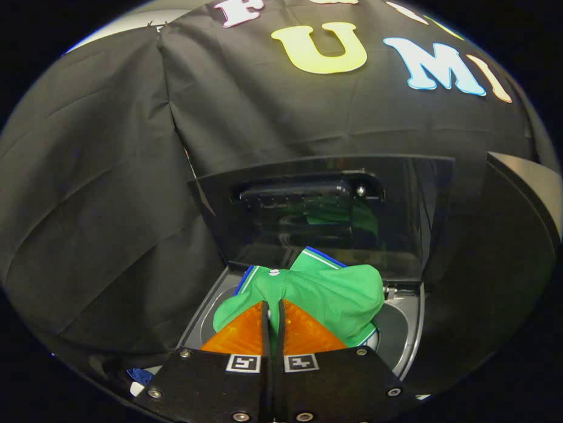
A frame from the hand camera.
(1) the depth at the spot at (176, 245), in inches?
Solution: 25.7 in
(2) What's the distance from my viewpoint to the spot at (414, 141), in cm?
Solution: 53.7 cm
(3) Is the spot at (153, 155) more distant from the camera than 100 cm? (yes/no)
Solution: No
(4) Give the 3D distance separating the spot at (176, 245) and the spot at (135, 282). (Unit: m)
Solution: 0.229 m
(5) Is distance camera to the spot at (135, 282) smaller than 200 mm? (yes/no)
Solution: No
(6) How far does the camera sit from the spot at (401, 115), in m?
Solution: 0.509 m
